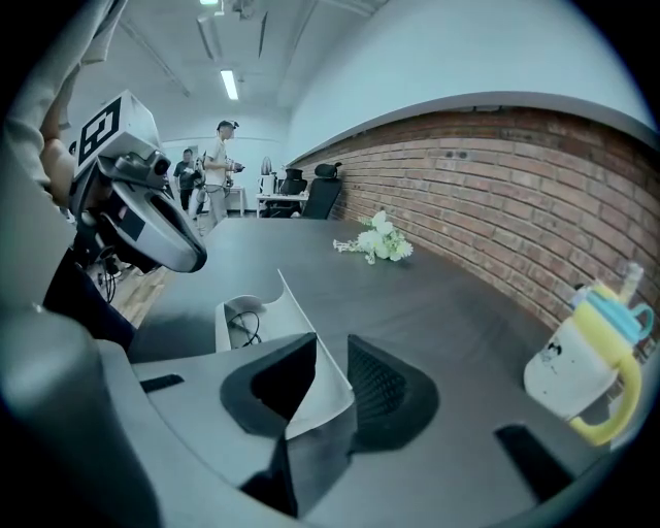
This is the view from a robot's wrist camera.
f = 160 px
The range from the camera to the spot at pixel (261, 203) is 1.761 m.
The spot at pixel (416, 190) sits 0.738 m from the camera.
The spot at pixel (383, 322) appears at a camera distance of 0.209 m.
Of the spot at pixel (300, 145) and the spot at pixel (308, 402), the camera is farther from the spot at pixel (300, 145).
